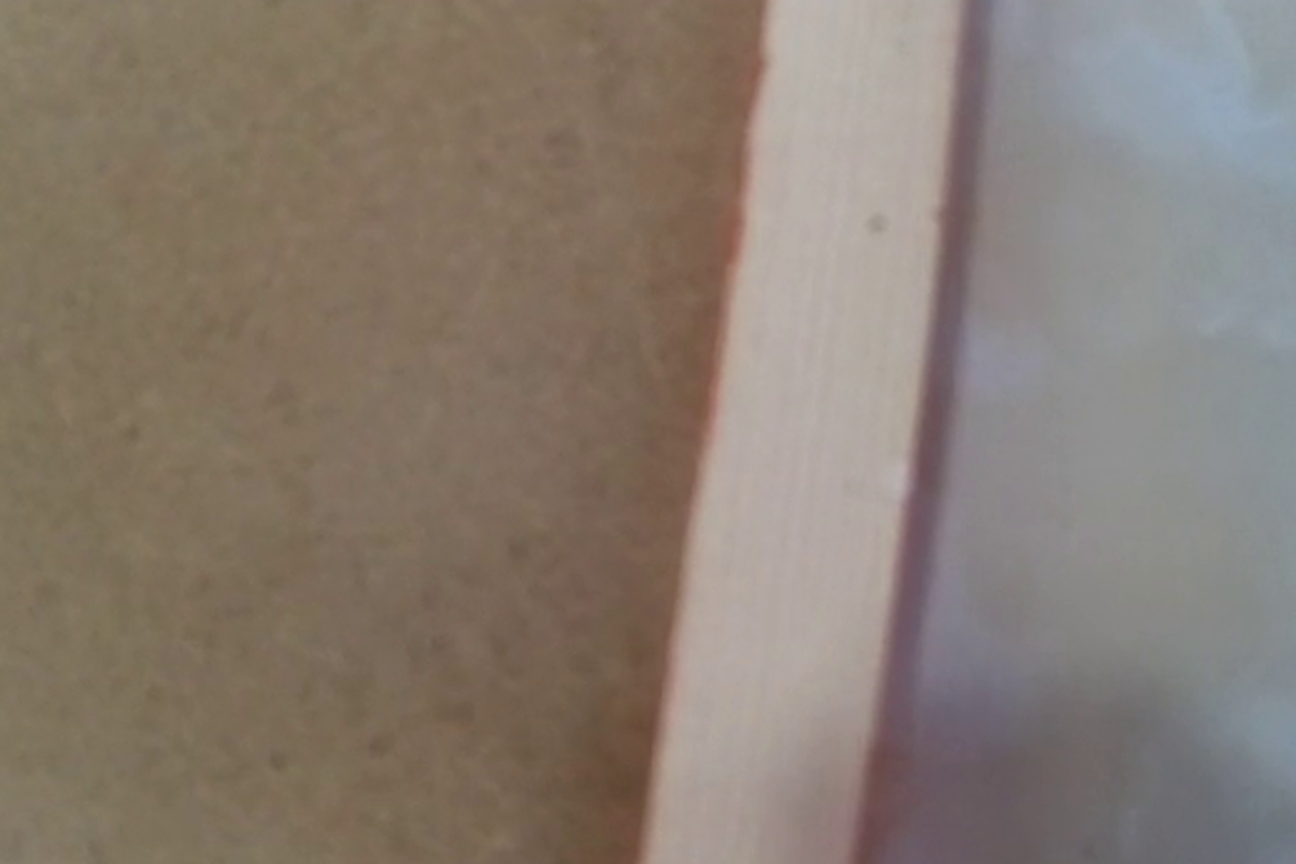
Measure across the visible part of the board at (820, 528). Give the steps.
Physical span ≈ 1.8 cm
Endpoints: (695, 510), (902, 541)
Span in the image = √((902 - 695)² + (541 - 510)²) = 209 px
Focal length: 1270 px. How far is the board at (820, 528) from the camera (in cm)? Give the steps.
Distance from the camera = focal length × physical span / span in the image = 1270 × 1.8 / 209 = 10.9 cm
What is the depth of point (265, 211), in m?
0.12
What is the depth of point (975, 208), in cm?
10.8
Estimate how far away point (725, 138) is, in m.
0.12
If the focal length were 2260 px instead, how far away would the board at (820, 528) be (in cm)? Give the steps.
Distance from the camera = focal length × physical span / span in the image = 2260 × 1.8 / 209 = 19.5 cm
